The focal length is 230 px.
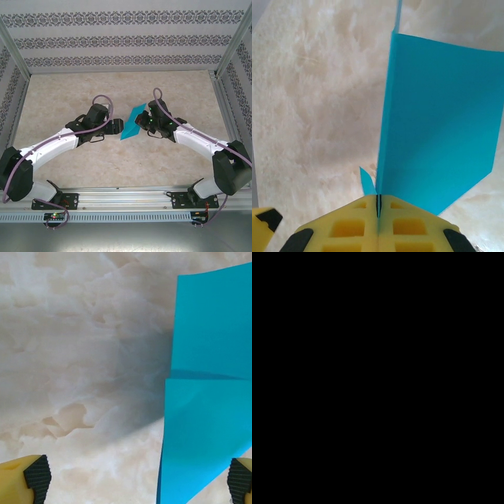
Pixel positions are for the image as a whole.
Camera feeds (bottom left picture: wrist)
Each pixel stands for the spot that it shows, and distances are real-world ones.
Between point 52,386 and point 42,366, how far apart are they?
2.1 cm

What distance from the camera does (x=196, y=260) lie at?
32.4cm

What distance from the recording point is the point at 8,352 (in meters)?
0.211

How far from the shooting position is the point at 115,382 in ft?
0.787

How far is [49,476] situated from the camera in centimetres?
9.8

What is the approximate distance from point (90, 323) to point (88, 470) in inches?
5.73

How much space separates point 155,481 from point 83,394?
11.5 centimetres

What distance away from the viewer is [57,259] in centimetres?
24.8

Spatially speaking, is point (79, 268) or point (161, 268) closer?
point (79, 268)

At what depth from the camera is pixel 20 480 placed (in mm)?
76

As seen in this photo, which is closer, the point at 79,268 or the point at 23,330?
the point at 23,330

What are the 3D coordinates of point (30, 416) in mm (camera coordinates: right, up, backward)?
(-83, -34, -205)

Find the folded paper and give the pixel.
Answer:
(235, 359)

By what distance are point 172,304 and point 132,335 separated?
2.95 inches

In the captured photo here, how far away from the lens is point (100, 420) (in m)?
0.225

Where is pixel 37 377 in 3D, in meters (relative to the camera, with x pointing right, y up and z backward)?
(-0.081, 0.001, -0.214)

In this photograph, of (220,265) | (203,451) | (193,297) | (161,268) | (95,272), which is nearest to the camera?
(203,451)

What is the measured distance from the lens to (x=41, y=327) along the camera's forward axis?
0.226 metres
